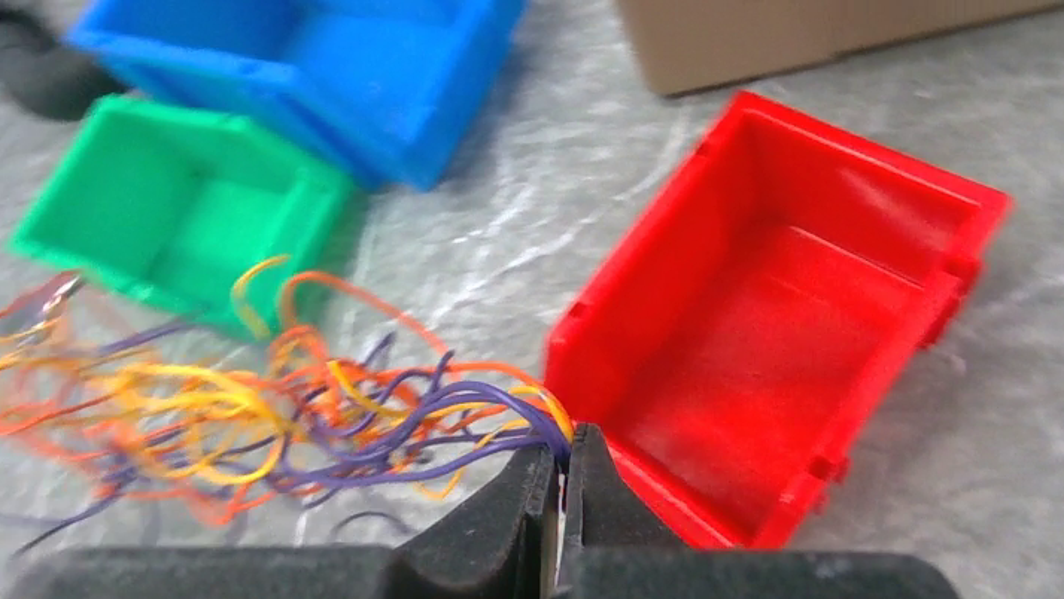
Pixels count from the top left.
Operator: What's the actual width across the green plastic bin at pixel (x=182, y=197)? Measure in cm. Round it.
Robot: about 12 centimetres
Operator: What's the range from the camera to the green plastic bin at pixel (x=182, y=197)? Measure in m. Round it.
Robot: about 0.48 metres
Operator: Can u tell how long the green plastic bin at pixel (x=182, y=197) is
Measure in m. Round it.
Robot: about 0.18 metres
